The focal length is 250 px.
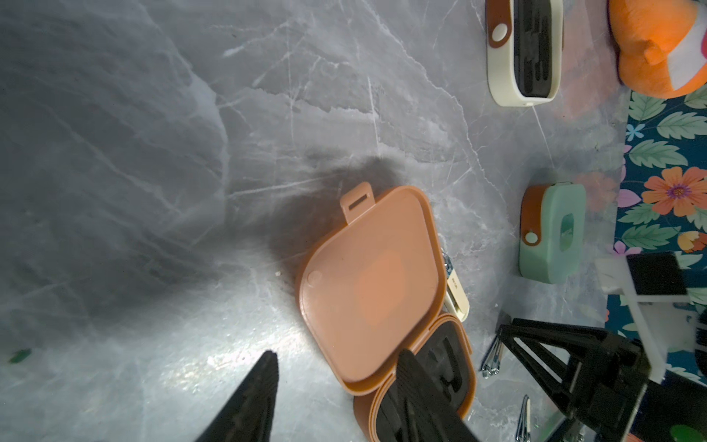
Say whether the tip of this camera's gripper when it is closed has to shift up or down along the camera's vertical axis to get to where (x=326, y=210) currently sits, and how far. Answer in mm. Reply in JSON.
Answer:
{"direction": "up", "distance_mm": 58}

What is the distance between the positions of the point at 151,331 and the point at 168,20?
12.8 cm

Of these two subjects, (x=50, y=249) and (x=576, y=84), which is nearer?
(x=50, y=249)

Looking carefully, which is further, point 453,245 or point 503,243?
point 503,243

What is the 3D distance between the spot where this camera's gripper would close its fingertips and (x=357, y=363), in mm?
68

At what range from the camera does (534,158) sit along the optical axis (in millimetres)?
292

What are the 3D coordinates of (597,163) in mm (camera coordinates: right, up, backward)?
(436, 95, -418)

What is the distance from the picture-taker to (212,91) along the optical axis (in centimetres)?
11.5

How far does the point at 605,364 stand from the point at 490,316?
0.088 metres

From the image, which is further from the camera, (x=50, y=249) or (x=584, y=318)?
(x=584, y=318)

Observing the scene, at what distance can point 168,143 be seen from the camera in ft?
0.355

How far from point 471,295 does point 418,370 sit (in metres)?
0.196

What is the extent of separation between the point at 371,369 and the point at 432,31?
0.232m

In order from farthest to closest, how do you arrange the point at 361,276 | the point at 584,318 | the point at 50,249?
the point at 584,318 → the point at 361,276 → the point at 50,249

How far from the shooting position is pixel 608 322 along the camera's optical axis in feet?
1.841

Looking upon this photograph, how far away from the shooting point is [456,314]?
0.725 ft

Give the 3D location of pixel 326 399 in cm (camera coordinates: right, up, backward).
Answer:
(-1.0, -11.0, -16.4)

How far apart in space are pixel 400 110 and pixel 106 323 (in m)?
0.195

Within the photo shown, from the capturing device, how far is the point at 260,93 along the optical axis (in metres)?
0.126

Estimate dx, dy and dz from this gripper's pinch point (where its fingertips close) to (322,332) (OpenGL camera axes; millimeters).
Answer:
(-11, -6, -40)

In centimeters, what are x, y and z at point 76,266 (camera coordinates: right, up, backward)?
(-10.4, -1.6, -9.7)

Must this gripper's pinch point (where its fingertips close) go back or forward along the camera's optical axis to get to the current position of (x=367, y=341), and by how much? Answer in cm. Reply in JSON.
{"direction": "forward", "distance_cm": 6.1}

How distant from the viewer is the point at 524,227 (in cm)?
28.2

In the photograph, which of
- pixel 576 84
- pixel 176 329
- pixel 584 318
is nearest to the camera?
pixel 176 329

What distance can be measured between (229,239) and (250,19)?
10.2 cm

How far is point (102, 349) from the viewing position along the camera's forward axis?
103 mm

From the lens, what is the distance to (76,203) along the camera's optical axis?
95 mm
